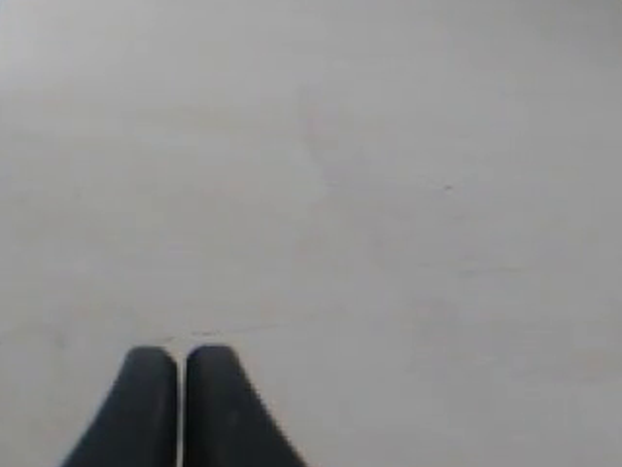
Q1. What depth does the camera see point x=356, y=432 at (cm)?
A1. Approximately 32.5 cm.

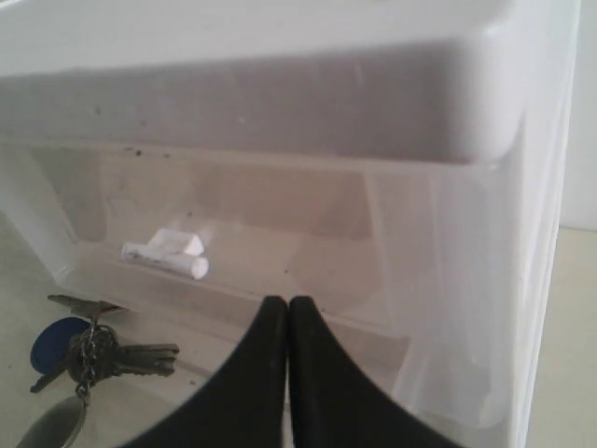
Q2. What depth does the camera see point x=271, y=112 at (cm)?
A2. Approximately 7.4 cm.

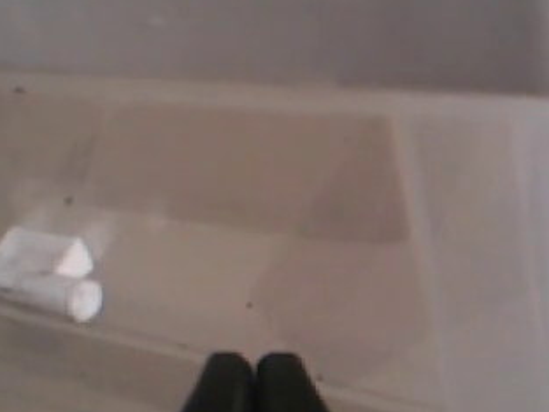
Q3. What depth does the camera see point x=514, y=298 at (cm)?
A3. Approximately 9.6 cm.

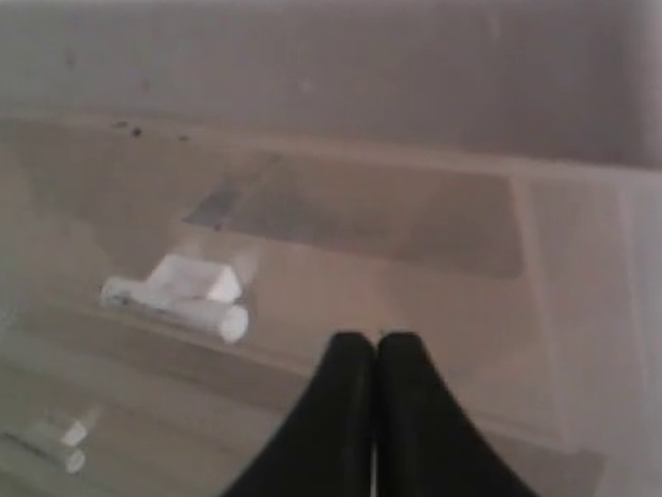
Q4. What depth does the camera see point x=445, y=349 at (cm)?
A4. Approximately 13.0 cm.

